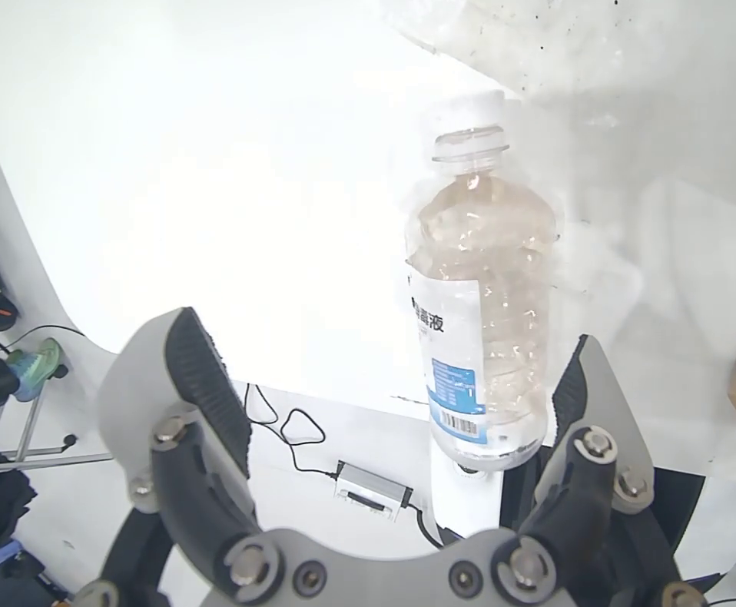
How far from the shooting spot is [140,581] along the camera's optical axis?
65mm

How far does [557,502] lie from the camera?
6.6 cm

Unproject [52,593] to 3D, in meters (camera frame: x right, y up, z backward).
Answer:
(-3.147, -2.860, -3.366)

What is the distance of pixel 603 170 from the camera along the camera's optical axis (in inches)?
6.56

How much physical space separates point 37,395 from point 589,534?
2154 mm

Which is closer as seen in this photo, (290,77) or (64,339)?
(290,77)

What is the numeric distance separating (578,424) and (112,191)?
33.0 cm

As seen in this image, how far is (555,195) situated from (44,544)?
4.726 m

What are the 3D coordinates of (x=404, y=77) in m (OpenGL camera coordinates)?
(0.018, 0.110, -0.180)

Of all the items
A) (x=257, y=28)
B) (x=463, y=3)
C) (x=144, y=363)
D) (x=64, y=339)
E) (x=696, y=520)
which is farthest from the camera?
(x=64, y=339)

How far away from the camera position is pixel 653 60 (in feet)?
0.466

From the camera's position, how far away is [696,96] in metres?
0.142

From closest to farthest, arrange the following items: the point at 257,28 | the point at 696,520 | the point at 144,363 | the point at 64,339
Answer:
the point at 144,363 < the point at 257,28 < the point at 696,520 < the point at 64,339

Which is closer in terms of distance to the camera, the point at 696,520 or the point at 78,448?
the point at 696,520

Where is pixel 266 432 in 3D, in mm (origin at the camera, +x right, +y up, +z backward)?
(-380, -487, -1376)

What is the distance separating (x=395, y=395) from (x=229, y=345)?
14.6 cm

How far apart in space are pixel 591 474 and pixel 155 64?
0.290m

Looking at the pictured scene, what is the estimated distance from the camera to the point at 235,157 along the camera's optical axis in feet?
0.758

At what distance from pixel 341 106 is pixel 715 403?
0.901ft

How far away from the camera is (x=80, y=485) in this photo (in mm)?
2246

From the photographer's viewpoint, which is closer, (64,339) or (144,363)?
(144,363)

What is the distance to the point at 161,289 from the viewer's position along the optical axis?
30.8cm

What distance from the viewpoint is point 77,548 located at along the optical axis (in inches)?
110.57
